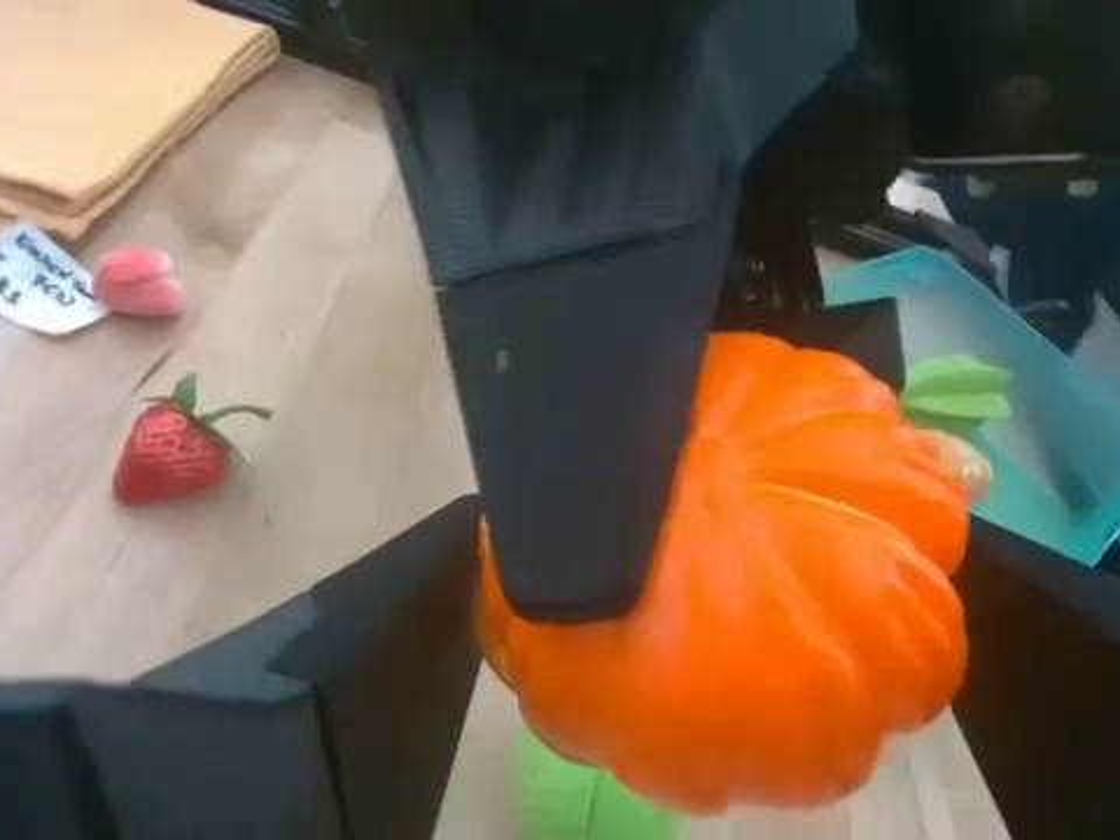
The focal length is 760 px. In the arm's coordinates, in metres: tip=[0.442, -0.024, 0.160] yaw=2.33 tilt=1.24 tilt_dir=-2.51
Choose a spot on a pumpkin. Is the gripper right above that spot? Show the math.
Pumpkin: at (757, 582)
Spot straight below the gripper: (687, 541)
Gap right in the image ≈ -0.004 m
Gap up in the image ≈ -0.023 m
Image right, in the arm's axes = (cos(yaw), sin(yaw)) = (cos(2.33), sin(2.33)) = (-0.688, 0.725)
Image up, in the arm's axes = (-sin(yaw), cos(yaw)) = (-0.725, -0.688)
Move = gap right × image right + gap up × image up = -0.004 × (-0.688, 0.725) + (-0.023) × (-0.725, -0.688) = (0.019, 0.013) m
New position = tip + move = (0.442, -0.024) + (0.019, 0.013) = (0.461, -0.011) m
Length of the move = √(0.019² + 0.013²) = 0.023 m
Lined up (within 0.02 m)? 0.023 ≥ 0.02, so no
